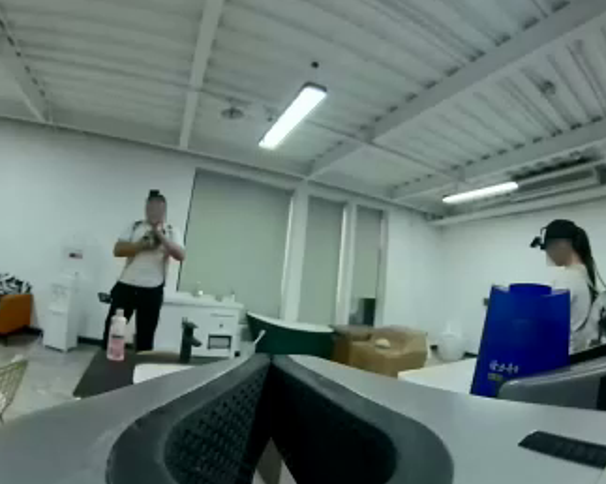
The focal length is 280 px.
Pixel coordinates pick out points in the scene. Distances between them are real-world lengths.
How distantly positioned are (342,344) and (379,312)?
1451 mm

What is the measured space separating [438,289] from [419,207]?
1.708 metres

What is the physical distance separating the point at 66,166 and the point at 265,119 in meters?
2.588

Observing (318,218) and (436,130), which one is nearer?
(436,130)

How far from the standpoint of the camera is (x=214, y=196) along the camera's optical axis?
369.3 centimetres

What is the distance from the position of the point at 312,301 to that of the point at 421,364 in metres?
1.762

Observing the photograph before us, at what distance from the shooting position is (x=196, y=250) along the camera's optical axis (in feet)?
11.518

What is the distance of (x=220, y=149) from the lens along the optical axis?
11.509 feet

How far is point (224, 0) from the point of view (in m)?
1.381

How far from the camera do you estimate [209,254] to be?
141.62 inches

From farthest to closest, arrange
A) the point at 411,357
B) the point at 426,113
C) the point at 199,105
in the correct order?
1. the point at 411,357
2. the point at 199,105
3. the point at 426,113

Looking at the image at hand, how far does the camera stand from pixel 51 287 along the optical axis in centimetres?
231.5

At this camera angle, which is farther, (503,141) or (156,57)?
(503,141)

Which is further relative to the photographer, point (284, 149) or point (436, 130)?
point (284, 149)

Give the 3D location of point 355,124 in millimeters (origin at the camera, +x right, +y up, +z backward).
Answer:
(591, 1254, -2911)

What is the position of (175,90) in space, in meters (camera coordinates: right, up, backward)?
(-1.226, 1.493, -2.362)

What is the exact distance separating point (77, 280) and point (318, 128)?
126.53 inches

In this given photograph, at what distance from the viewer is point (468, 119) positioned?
252.7cm

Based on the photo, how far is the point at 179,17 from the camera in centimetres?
148.9

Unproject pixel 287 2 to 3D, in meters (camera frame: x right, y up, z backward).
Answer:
(-0.045, 1.485, -1.418)

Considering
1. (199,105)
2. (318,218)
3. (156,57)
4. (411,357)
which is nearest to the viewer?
(156,57)

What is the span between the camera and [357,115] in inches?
107.20

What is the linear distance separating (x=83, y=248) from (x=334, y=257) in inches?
139.41
